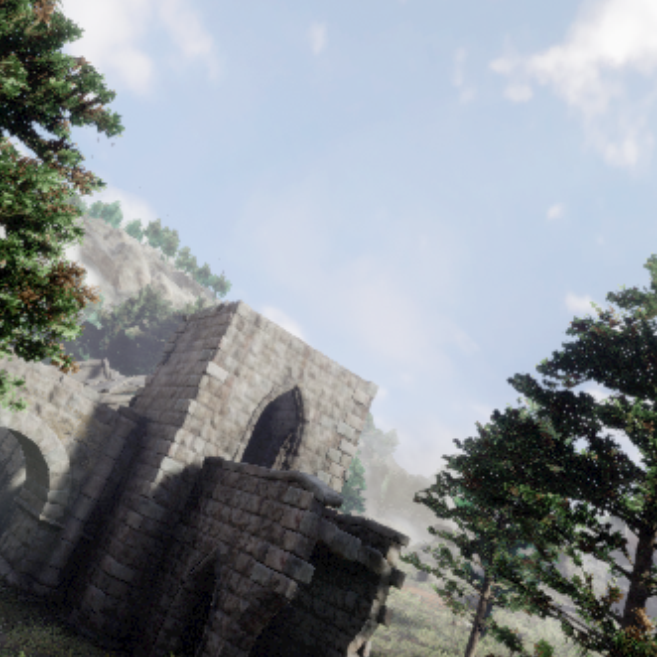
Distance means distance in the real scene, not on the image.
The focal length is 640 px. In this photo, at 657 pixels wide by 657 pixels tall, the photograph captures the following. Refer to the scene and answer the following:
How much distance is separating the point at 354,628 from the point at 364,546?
1970mm

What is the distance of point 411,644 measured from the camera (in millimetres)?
25734

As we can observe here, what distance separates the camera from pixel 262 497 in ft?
49.9

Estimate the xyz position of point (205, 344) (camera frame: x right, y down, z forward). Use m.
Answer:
(-3.94, 0.46, 19.83)

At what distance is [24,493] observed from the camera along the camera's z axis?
65.2 feet

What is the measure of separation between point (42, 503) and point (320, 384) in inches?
357

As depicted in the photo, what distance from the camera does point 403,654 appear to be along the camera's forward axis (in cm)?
2381

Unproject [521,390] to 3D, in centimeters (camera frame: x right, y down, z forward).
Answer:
(408, 127, 1429)

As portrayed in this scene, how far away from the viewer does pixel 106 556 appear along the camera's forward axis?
1734 centimetres

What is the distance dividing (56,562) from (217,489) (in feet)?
17.8

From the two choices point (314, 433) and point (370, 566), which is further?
point (314, 433)

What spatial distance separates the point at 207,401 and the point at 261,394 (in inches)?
71.2

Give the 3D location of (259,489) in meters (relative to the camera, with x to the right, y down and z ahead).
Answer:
(-1.73, 3.79, 15.49)

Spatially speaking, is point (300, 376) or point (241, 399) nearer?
point (241, 399)

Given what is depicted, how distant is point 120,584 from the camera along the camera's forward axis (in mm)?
16824

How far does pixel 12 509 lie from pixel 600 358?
2078 cm

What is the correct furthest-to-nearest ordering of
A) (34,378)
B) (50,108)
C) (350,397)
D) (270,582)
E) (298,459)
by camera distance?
1. (350,397)
2. (298,459)
3. (34,378)
4. (270,582)
5. (50,108)

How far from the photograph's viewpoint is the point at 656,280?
1343 centimetres

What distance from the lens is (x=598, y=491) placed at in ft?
44.7

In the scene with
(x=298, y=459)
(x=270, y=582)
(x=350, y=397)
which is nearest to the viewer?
(x=270, y=582)

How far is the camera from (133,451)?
19.9 m

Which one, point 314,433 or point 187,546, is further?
point 314,433

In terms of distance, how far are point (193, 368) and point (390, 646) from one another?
12.7 metres
